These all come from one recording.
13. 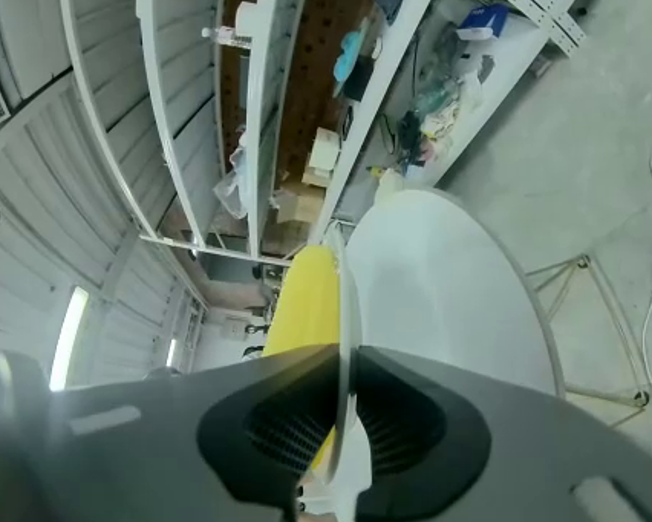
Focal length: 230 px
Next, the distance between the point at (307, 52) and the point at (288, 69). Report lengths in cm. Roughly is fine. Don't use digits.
fourteen centimetres

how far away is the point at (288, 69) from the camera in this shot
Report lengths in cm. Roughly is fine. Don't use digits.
one hundred centimetres

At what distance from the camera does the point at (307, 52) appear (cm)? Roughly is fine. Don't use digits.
ninety-six centimetres

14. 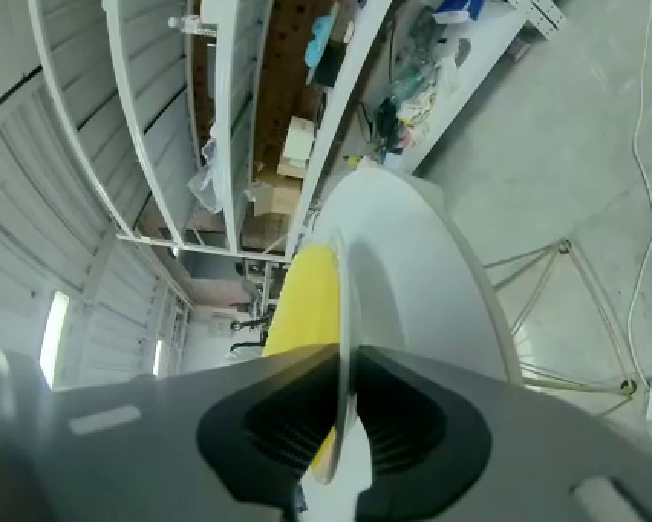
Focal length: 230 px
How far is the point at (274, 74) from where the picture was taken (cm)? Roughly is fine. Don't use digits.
one hundred five centimetres

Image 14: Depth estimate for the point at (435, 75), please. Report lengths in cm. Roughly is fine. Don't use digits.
seventy centimetres

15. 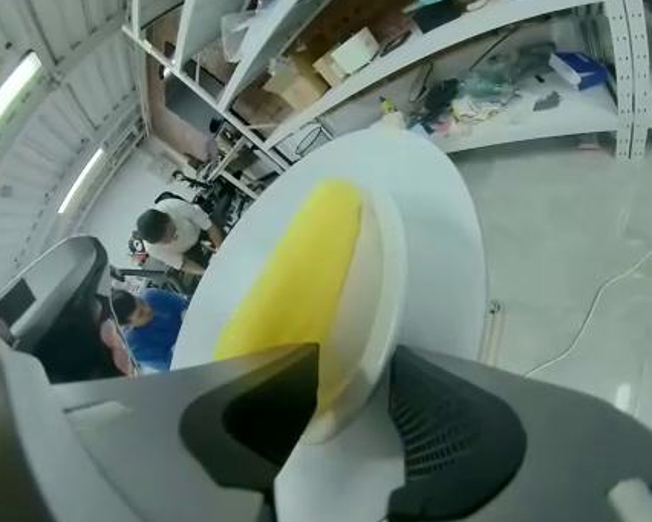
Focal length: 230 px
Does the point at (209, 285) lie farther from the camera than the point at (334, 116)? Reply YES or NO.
NO

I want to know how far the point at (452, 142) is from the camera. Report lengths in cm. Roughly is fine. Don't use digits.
seventy-eight centimetres

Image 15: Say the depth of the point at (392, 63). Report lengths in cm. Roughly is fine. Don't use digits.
sixty centimetres

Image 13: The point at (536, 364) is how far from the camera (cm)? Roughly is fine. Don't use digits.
eight centimetres

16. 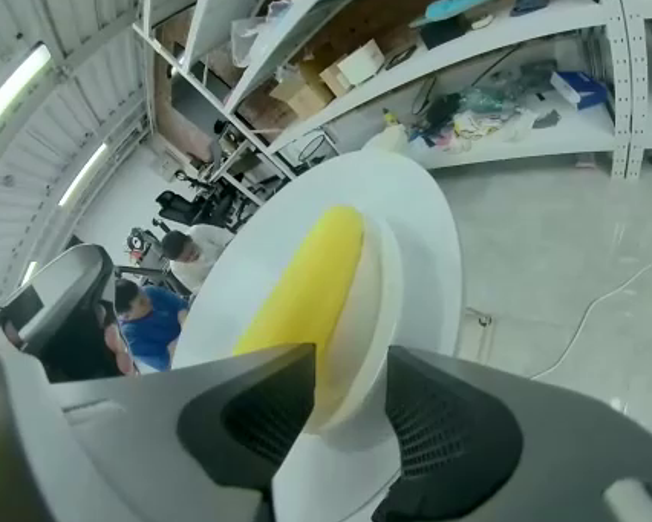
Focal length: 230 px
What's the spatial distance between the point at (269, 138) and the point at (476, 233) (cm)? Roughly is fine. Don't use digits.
one hundred sixty centimetres

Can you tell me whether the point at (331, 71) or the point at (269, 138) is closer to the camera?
the point at (331, 71)

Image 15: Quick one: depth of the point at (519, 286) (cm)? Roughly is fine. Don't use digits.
fifty-six centimetres

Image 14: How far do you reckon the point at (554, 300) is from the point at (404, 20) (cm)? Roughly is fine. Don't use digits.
one hundred twenty-eight centimetres

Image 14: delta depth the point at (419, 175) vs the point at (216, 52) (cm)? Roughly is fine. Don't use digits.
fifty-two centimetres

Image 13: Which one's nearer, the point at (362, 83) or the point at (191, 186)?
the point at (362, 83)

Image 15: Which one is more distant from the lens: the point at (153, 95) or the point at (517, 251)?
the point at (153, 95)

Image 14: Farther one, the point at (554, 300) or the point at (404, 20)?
the point at (404, 20)

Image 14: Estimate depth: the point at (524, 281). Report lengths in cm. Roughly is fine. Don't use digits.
fifty-six centimetres

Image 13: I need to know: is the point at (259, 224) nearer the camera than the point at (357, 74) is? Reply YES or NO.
NO

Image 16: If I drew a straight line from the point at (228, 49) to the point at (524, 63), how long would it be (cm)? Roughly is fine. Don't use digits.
two hundred thirteen centimetres

